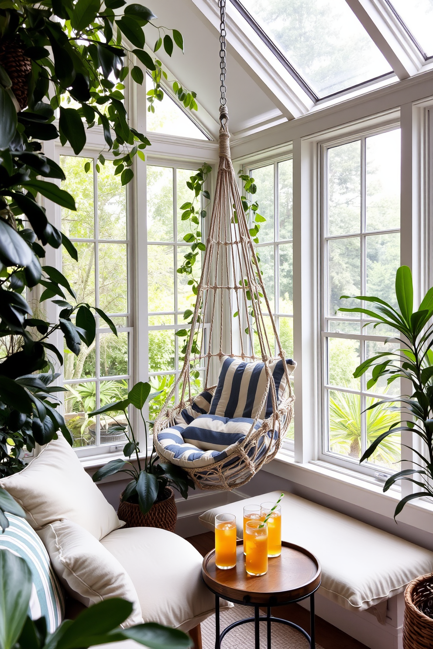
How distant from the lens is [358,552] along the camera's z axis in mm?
2312

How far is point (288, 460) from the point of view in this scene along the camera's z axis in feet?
10.5

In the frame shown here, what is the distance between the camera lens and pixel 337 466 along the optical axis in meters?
3.04

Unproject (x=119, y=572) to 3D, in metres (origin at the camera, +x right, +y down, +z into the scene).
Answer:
(-0.30, 0.76, 1.59)

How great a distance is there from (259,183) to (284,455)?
1865 mm

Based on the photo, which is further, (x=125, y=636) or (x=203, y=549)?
(x=203, y=549)

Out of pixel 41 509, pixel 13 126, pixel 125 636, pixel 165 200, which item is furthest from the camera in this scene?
pixel 165 200

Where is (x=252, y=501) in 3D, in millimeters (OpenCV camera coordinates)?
(201, 989, 2902)

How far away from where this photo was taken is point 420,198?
246 centimetres

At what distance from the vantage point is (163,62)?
3.59 m

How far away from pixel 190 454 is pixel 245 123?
2310mm

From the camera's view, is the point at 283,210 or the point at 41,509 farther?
the point at 283,210

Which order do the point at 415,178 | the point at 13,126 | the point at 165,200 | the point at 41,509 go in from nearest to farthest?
1. the point at 13,126
2. the point at 41,509
3. the point at 415,178
4. the point at 165,200

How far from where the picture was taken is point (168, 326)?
11.9ft

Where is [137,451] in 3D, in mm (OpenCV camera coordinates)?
(-442, 710, 2904)

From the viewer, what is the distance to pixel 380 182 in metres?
2.73

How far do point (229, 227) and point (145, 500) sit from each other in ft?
6.75

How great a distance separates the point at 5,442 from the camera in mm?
1636

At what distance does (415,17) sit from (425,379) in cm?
168

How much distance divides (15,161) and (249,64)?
8.77ft

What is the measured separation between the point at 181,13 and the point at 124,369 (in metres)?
2.24

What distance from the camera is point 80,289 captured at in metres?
3.29
